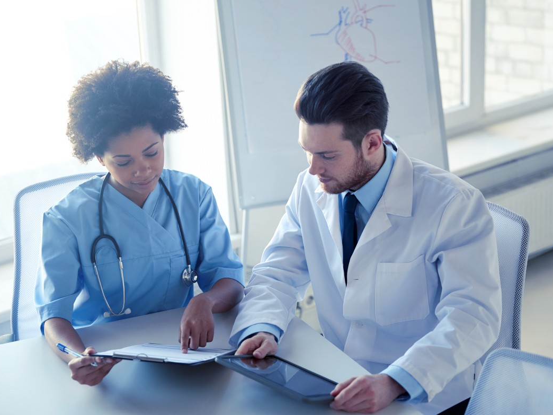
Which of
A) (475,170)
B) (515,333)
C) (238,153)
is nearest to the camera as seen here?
(515,333)

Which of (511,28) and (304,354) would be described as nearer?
(304,354)

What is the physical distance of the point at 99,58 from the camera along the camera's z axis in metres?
2.32

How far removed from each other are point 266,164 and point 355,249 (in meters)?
0.69

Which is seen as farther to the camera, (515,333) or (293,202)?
(293,202)

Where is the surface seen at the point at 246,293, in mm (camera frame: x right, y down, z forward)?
(-70, 196, 1472)

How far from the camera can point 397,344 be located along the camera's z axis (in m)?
1.45

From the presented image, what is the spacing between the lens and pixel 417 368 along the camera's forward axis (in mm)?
1171

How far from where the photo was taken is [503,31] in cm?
338

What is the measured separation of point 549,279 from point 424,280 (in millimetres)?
2001

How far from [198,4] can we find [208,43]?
0.14 meters

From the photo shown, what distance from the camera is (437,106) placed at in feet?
7.45

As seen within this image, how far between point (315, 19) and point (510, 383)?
139 cm

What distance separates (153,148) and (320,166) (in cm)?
37

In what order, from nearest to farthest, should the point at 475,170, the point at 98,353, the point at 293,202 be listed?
the point at 98,353
the point at 293,202
the point at 475,170

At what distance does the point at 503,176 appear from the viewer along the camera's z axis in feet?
10.3

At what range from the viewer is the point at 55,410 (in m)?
1.13

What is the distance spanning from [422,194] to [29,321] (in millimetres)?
1020

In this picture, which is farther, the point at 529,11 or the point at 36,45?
the point at 529,11

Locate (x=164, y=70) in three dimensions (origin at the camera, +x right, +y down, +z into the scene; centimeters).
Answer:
(-43, -52, 245)

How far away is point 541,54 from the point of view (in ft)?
11.7

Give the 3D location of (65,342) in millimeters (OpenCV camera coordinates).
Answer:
(-433, 277, 1319)

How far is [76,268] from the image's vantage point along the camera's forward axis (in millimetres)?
1434
